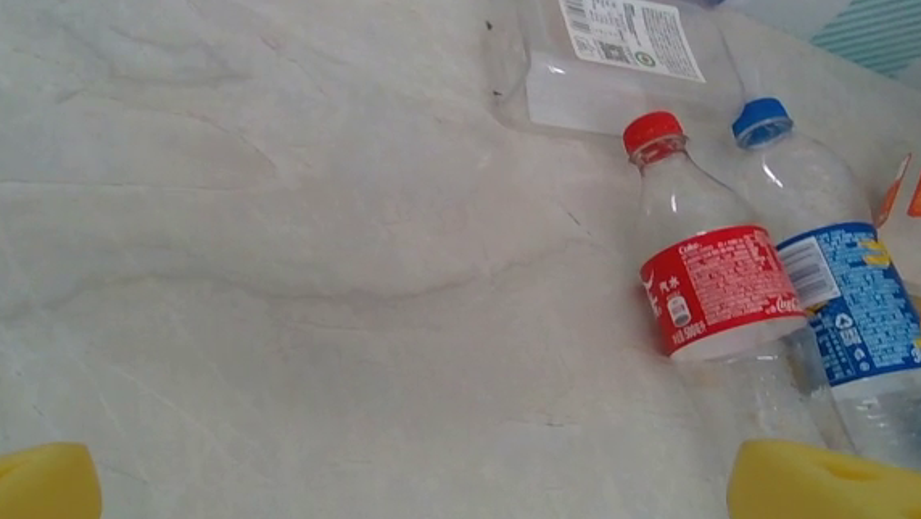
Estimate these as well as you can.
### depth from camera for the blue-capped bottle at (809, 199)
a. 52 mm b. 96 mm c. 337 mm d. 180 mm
c

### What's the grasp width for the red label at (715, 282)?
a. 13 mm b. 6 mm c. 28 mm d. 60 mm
d

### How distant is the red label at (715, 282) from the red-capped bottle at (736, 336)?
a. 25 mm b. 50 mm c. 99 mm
a

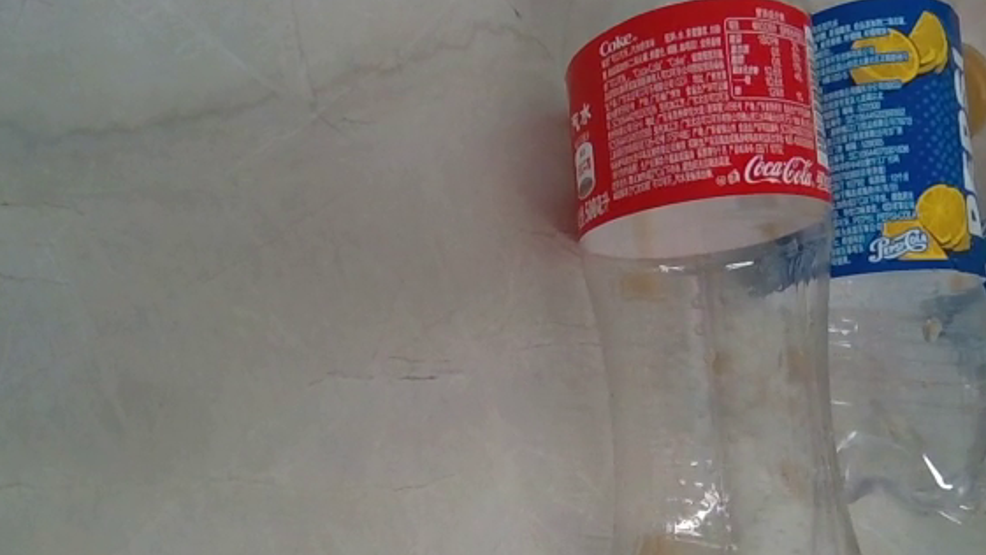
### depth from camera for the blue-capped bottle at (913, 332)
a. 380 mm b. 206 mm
b

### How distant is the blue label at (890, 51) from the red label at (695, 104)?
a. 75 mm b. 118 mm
a

